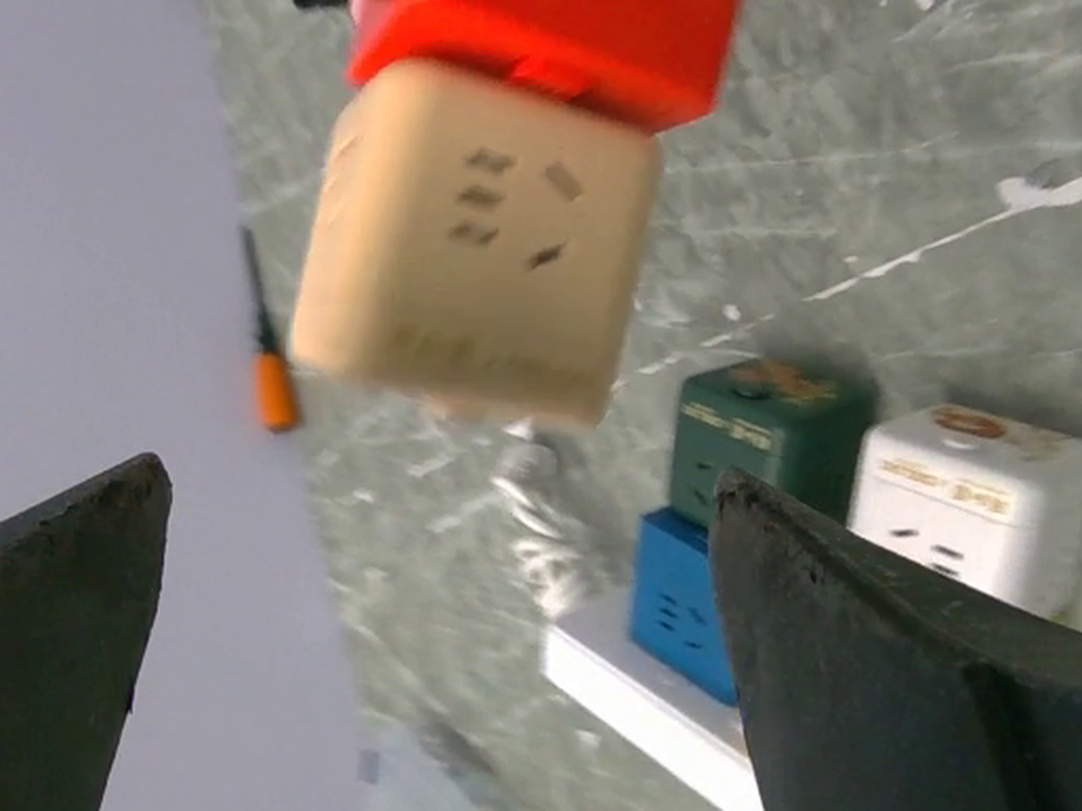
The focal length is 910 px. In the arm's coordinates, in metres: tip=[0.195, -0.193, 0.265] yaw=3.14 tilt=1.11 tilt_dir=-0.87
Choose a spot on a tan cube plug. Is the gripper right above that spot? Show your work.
Tan cube plug: pixel (488, 196)
Spot straight below the gripper: (1059, 370)
Gap right in the picture: about -0.006 m
Gap up in the picture: about 0.047 m
Picture right, in the arm's axes = (cos(yaw), sin(yaw)) = (cos(3.14), sin(3.14)) = (-1.000, 0.002)
Picture up, in the arm's axes = (-sin(yaw), cos(yaw)) = (-0.002, -1.000)
Move = gap right * picture right + gap up * picture up = -0.006 * (-1.000, 0.002) + 0.047 * (-0.002, -1.000) = (0.006, -0.047) m
Target = tip + move = (0.195, -0.193) + (0.006, -0.047) = (0.201, -0.240) m
Distance to move = sqrt(0.006^2 + (-0.047)^2) = 0.047 m
Lined up (within 0.02 m)? 0.047 >= 0.02, so no
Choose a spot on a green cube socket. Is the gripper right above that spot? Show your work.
Green cube socket: pixel (772, 421)
Spot straight below the gripper: (1059, 370)
Gap right in the picture: about -0.070 m
Gap up in the picture: about -0.022 m
Picture right, in the arm's axes = (cos(yaw), sin(yaw)) = (cos(3.14), sin(3.14)) = (-1.000, 0.002)
Picture up, in the arm's axes = (-sin(yaw), cos(yaw)) = (-0.002, -1.000)
Move = gap right * picture right + gap up * picture up = -0.070 * (-1.000, 0.002) + (-0.022) * (-0.002, -1.000) = (0.070, 0.022) m
Target = tip + move = (0.195, -0.193) + (0.070, 0.022) = (0.265, -0.171) m
Distance to move = sqrt(0.070^2 + 0.022^2) = 0.073 m
Lined up (within 0.02 m)? 0.073 >= 0.02, so no
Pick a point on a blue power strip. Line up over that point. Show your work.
Blue power strip: pixel (673, 620)
Spot straight below the gripper: (1059, 370)
Gap right in the picture: about -0.108 m
Gap up in the picture: about -0.109 m
Picture right, in the arm's axes = (cos(yaw), sin(yaw)) = (cos(3.14), sin(3.14)) = (-1.000, 0.002)
Picture up, in the arm's axes = (-sin(yaw), cos(yaw)) = (-0.002, -1.000)
Move = gap right * picture right + gap up * picture up = -0.108 * (-1.000, 0.002) + (-0.109) * (-0.002, -1.000) = (0.108, 0.109) m
Target = tip + move = (0.195, -0.193) + (0.108, 0.109) = (0.303, -0.084) m
Distance to move = sqrt(0.108^2 + 0.109^2) = 0.153 m
Lined up before the move (within 0.02 m)? 0.153 >= 0.02, so no
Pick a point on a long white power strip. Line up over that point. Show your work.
Long white power strip: pixel (606, 673)
Spot straight below the gripper: (1059, 370)
Gap right in the picture: about -0.128 m
Gap up in the picture: about -0.134 m
Picture right, in the arm's axes = (cos(yaw), sin(yaw)) = (cos(3.14), sin(3.14)) = (-1.000, 0.002)
Picture up, in the arm's axes = (-sin(yaw), cos(yaw)) = (-0.002, -1.000)
Move = gap right * picture right + gap up * picture up = -0.128 * (-1.000, 0.002) + (-0.134) * (-0.002, -1.000) = (0.128, 0.134) m
Target = tip + move = (0.195, -0.193) + (0.128, 0.134) = (0.323, -0.059) m
Distance to move = sqrt(0.128^2 + 0.134^2) = 0.185 m
Lined up before the move (within 0.02 m)? 0.185 >= 0.02, so no
